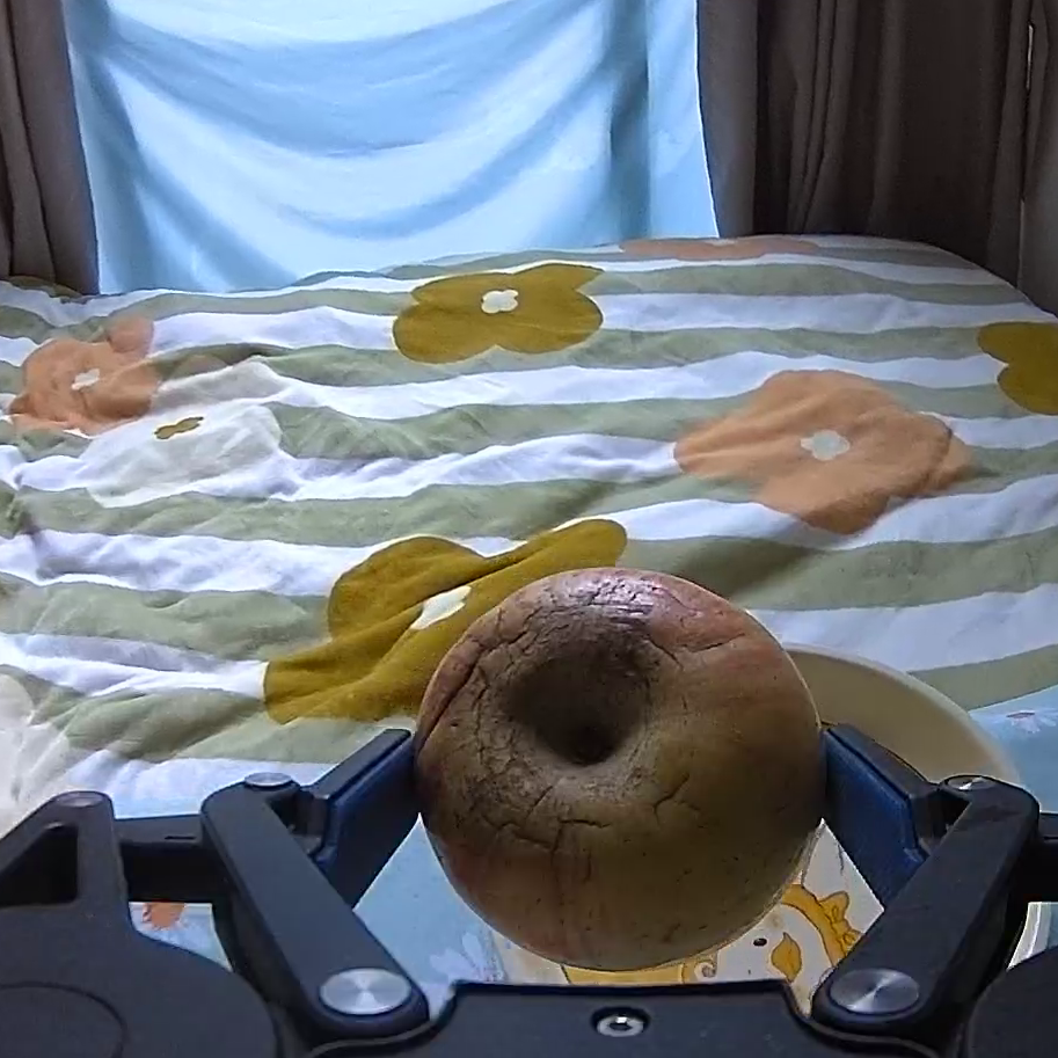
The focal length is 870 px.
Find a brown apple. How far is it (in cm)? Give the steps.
Location: (618, 739)
Opposite edges: (416, 768), (823, 768)
Span in pixels = 823 - 416 = 407 px
Actual span ~ 6.3 cm
Distance = focal length * actual span / span in pixels = 870 * 6.3 / 407 = 13.5 cm
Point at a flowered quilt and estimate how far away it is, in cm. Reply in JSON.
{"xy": [26, 541], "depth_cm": 76.9}
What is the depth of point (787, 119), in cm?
129.3
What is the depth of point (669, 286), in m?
1.084
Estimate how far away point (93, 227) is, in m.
1.273
